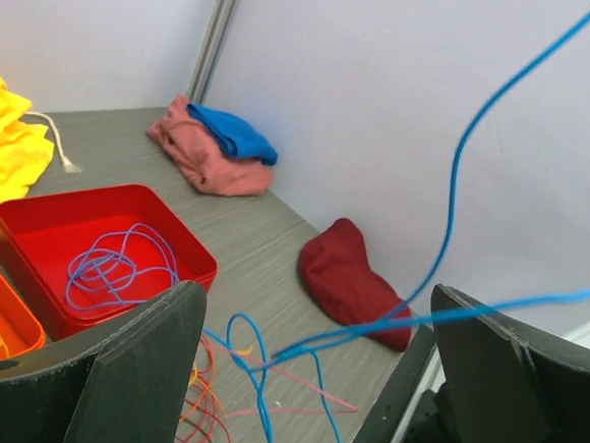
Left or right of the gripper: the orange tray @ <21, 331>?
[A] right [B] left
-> B
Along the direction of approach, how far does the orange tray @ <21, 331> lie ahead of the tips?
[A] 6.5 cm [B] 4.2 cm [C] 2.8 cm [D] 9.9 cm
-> D
